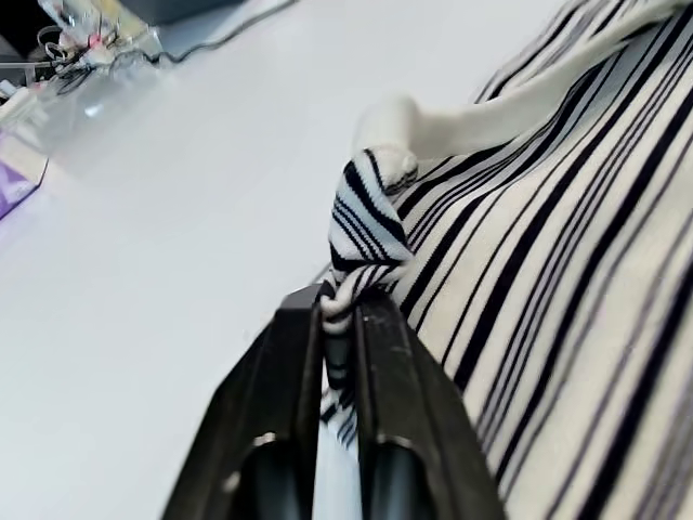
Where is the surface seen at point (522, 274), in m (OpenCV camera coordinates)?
(0.056, -0.001, 0.105)

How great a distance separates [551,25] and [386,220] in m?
0.19

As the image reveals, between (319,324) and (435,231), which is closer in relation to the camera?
(319,324)

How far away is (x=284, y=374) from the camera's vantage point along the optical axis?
61 millimetres

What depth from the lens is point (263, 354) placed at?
2.56 inches

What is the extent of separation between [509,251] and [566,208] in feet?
0.08

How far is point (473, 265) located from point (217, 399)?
88mm

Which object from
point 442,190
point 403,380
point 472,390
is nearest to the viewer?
point 403,380

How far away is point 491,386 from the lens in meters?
0.09

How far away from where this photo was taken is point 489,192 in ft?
0.42

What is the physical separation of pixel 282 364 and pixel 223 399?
1.2 centimetres

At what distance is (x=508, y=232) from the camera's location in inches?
4.49

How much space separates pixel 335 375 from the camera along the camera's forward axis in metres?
0.08

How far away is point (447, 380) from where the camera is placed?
62 millimetres

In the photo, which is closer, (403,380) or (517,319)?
(403,380)

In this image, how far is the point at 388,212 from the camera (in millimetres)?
78

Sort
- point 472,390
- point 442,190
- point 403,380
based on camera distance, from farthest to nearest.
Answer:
point 442,190 > point 472,390 > point 403,380

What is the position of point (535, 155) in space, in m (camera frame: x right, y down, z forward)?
(0.076, -0.050, 0.134)

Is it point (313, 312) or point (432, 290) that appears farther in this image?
point (432, 290)

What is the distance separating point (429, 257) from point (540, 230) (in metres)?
0.04

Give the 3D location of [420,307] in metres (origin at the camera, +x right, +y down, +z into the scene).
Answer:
(0.024, 0.010, 0.111)

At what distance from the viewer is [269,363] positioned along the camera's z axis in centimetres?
6.3
